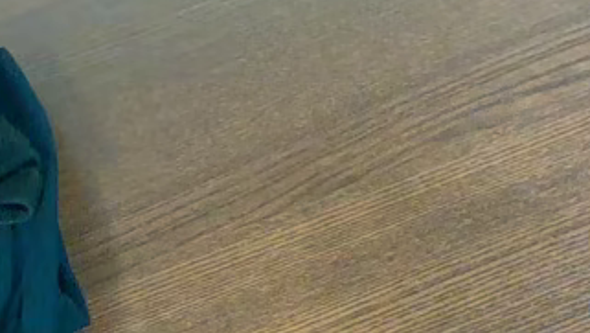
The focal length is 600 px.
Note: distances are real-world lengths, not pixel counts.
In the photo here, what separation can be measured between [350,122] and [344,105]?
0.013 meters

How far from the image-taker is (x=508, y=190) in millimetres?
263

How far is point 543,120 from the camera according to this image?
0.936 feet

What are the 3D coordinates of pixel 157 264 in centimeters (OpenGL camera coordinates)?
(-6.3, -4.4, -26.6)

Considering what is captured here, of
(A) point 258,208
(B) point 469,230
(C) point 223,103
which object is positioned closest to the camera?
(B) point 469,230

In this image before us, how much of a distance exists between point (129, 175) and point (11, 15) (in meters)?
0.224

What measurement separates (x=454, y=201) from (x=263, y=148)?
0.096m

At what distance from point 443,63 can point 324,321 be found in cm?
15.7

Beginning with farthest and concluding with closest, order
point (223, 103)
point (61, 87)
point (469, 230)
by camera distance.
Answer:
point (61, 87), point (223, 103), point (469, 230)

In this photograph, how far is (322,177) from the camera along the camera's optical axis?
0.930ft

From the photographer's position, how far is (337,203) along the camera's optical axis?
27.2 cm

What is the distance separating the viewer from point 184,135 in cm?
31.8

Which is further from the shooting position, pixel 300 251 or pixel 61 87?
pixel 61 87

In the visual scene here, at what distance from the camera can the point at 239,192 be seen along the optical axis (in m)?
0.286

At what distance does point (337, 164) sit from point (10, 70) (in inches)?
8.18

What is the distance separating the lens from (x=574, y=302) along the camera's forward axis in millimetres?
226

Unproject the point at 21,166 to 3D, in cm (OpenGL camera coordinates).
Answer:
(-13.2, 0.0, -27.7)

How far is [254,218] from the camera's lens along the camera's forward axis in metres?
0.275

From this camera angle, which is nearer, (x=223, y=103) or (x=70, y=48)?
(x=223, y=103)

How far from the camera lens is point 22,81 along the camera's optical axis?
341 mm

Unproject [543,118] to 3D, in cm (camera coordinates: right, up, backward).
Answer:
(11.3, 2.2, -28.6)

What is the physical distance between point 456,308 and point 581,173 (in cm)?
8.4

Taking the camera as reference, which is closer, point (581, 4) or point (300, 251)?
point (300, 251)
